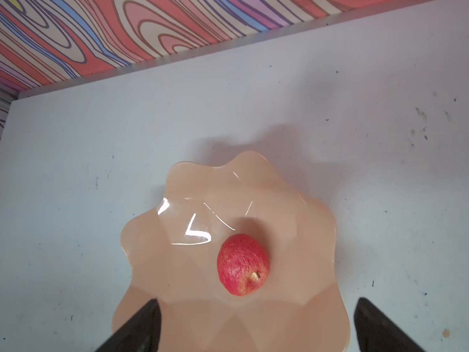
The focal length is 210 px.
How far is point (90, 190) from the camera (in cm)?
37.9
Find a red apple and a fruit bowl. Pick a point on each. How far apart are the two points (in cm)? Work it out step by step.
Red apple: at (244, 265), depth ≈ 23.1 cm
Fruit bowl: at (269, 334), depth ≈ 23.2 cm
Offset in the image plane ≈ 7.6 cm
Depth offset = 23.2 - 23.1 = 0.1 cm
Total distance = sqrt(offset in the image plane^2 + depth offset^2) = sqrt(7.6^2 + 0.1^2) = 7.6 cm
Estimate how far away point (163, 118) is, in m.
0.371
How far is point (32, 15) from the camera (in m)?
0.365
